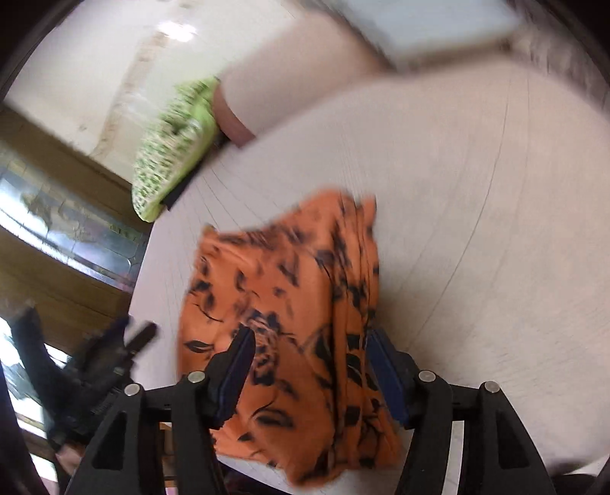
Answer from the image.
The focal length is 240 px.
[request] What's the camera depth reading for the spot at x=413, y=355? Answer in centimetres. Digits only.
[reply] 16
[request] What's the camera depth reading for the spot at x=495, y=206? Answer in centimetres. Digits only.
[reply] 16
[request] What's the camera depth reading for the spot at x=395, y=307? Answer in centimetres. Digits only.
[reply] 19
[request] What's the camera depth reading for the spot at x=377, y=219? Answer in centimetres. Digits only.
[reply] 24
